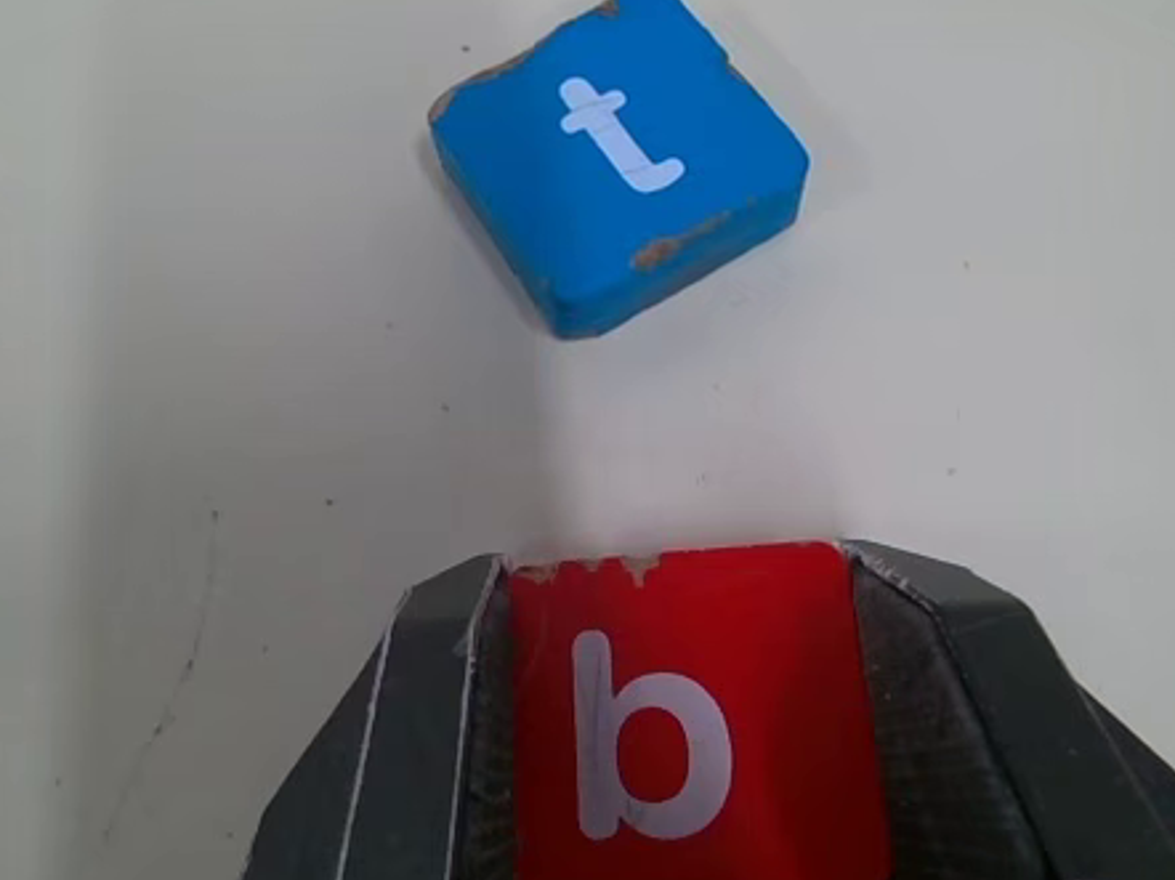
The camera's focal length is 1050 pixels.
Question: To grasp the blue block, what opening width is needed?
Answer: about 0.034 metres

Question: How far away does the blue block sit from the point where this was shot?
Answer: about 0.118 metres

